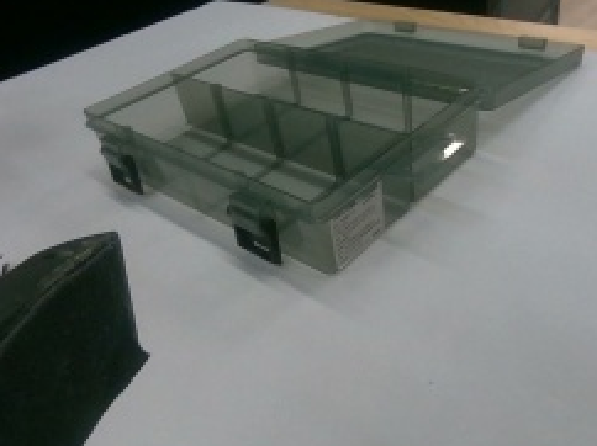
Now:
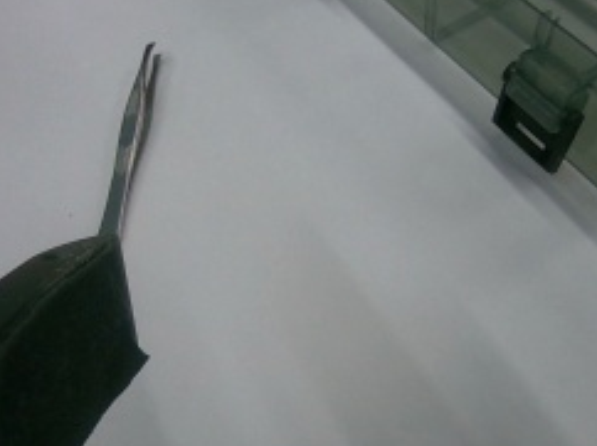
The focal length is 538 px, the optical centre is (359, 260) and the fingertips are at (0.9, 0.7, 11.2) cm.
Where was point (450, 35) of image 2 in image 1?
[214, 207]
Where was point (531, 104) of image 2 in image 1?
[248, 225]
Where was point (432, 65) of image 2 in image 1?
[203, 226]
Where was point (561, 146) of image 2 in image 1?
[272, 244]
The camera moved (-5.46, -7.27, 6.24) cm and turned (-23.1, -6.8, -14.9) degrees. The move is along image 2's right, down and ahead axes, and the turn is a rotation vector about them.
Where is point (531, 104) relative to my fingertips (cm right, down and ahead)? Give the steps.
Match in image 1: (248, 225)
Lens distortion: small
Corrected for the turn = (248, 225) rotated by (23.1, 6.8, 14.9) degrees = (348, -30)
Disparity in x = 348 − 531 = -183 px
Pixels from centre = 348 − 359 = -11 px
Depth = (focal length × move right − pixels from centre × move ahead) ÷ disparity = (538 × (-5.46) − (-11) × 6.24) ÷ (-183) = (-2937.48 − (-68.64)) ÷ (-183) = -2868.84 ÷ (-183) = 15.7 cm
Right of the camera = (x − centre x) × depth ÷ focal length = (531 − 359) × 15.7 ÷ 538 = 5.0 cm
Down from the camera = (y − centre y) × depth ÷ focal length = (104 − 260) × 15.7 ÷ 538 = -4.6 cm
From the fingertips = (right, down, depth) − fingertips = (5.0, -4.6, 15.7) − (0.9, 0.7, 11.2) = (4.1, -5.3, 4.5) cm
Would closing now pinch that exact spot? no
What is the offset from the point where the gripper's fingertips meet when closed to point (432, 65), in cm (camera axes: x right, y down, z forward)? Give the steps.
Match in image 1: (203, 226)
Lens distortion: small
Corrected for the turn = (203, 226) rotated by (23.1, 6.8, 14.9) degrees = (300, -41)
Disparity in x = 300 − 432 = -132 px
Pixels from centre = 300 − 359 = -59 px
Depth = (focal length × move right − pixels from centre × move ahead) ÷ disparity = (538 × (-5.46) − (-59) × 6.24) ÷ (-132) = (-2937.48 − (-368.16)) ÷ (-132) = -2569.32 ÷ (-132) = 19.5 cm
Right of the camera = (x − centre x) × depth ÷ focal length = (432 − 359) × 19.5 ÷ 538 = 2.6 cm
Down from the camera = (y − centre y) × depth ÷ focal length = (65 − 260) × 19.5 ÷ 538 = -7.1 cm
From the fingertips = (right, down, depth) − fingertips = (2.6, -7.1, 19.5) − (0.9, 0.7, 11.2) = (1.7, -7.8, 8.3) cm
Would closing now pinch that exact spot? no
